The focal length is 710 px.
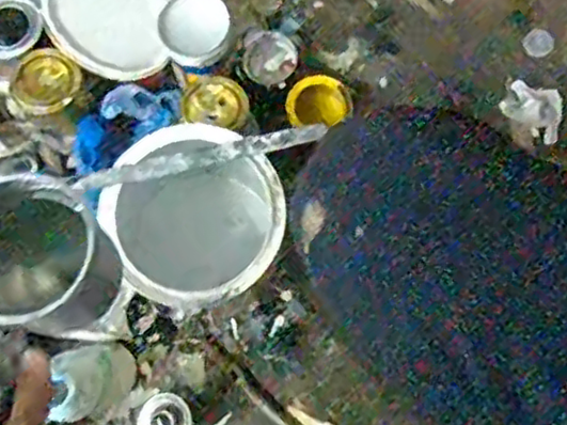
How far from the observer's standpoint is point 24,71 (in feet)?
2.39

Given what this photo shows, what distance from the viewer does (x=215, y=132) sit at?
0.65 meters

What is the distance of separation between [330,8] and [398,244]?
386mm

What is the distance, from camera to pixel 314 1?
2.855ft

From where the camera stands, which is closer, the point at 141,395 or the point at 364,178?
the point at 364,178

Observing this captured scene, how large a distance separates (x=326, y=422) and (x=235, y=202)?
0.27m

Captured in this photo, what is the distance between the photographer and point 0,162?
2.464 feet

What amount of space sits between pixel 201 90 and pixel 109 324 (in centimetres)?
26.2

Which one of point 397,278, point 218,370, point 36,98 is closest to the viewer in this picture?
point 397,278

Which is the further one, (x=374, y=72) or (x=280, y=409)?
(x=374, y=72)

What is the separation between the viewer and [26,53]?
737 millimetres

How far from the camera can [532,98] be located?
0.84 meters

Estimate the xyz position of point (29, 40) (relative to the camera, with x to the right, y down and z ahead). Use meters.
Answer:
(-0.270, -0.183, 0.748)

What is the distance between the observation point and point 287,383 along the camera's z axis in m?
0.81

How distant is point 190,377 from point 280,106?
0.32 meters

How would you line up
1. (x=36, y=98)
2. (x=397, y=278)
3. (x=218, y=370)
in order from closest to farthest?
(x=397, y=278)
(x=36, y=98)
(x=218, y=370)

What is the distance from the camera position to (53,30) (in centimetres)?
72.8

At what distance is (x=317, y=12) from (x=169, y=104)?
0.22 m

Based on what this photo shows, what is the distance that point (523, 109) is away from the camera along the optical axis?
0.84 metres

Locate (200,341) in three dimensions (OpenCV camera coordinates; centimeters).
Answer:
(-9.4, 14.5, 81.7)

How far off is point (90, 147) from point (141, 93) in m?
0.11

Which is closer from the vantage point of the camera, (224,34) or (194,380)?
(224,34)

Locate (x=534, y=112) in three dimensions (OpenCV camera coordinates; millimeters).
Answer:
(297, -118, 834)
